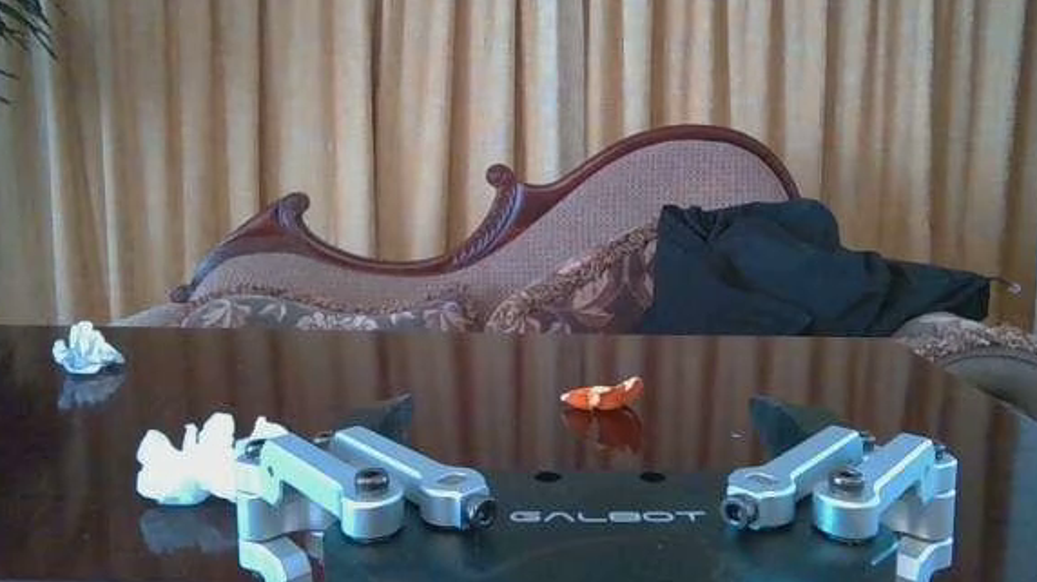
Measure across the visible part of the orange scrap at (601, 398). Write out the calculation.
True span ≈ 5.6 cm
Edges: (566, 405), (642, 390)
Span in pixels = √((642 − 566)² + (405 − 390)²) = 77 px
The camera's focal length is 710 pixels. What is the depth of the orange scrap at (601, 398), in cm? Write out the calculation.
Depth = focal length × true span ÷ span in pixels = 710 × 5.6 ÷ 77 = 51.6 cm
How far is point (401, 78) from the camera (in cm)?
237.9
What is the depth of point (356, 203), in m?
2.360
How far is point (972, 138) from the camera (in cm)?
236.0
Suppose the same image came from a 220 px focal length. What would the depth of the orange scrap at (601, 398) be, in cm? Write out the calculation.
Depth = focal length × true span ÷ span in pixels = 220 × 5.6 ÷ 77 = 16.0 cm
